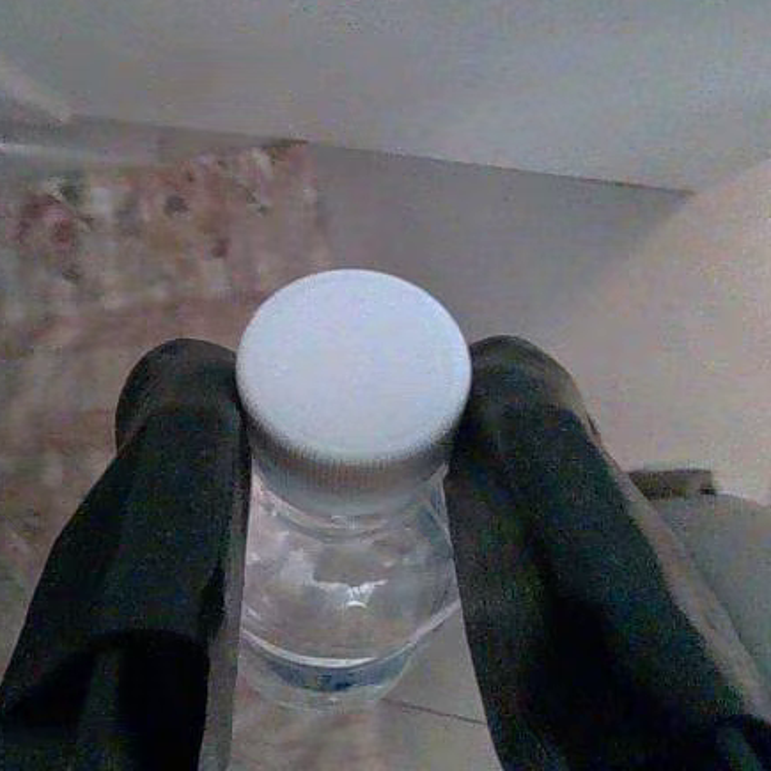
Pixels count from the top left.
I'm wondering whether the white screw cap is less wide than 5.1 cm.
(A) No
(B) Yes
(B)
